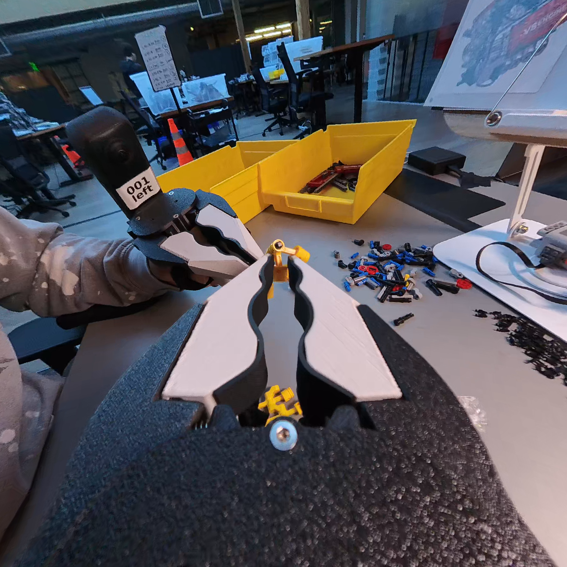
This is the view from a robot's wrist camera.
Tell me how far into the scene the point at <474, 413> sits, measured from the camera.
Close to 0.18 m.

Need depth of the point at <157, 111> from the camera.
Depth: 2.43 m.

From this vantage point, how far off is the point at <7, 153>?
Estimated at 2.51 m.

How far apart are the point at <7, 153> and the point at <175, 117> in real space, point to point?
Just about 1.85 m.

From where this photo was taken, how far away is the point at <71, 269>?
0.34 m or so.

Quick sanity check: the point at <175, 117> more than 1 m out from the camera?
yes

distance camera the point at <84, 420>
About 0.25 m.

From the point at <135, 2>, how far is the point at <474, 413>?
Roughly 7.97 m.

